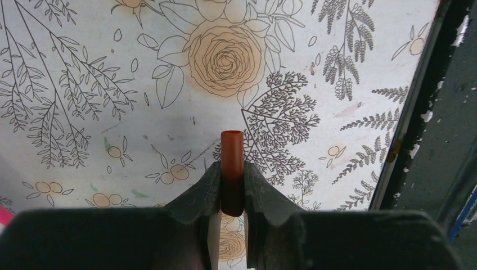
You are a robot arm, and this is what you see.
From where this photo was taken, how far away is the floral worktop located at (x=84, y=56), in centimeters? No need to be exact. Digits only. 12
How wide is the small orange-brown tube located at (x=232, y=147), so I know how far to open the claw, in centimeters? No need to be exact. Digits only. 1
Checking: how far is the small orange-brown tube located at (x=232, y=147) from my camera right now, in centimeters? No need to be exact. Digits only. 11
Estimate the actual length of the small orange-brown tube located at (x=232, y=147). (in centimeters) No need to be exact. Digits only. 4
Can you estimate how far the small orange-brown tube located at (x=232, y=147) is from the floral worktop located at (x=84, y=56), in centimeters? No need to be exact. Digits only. 9
